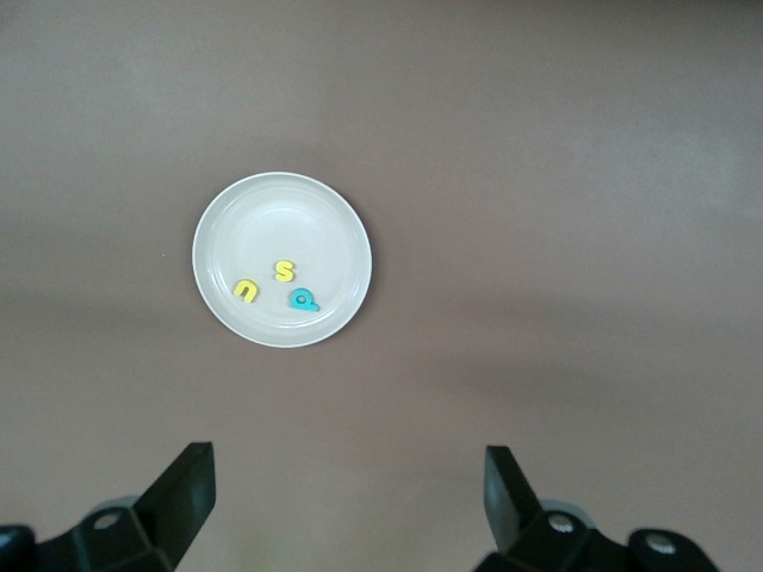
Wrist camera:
The plate at (x=281, y=249) measures 19.9 centimetres across.
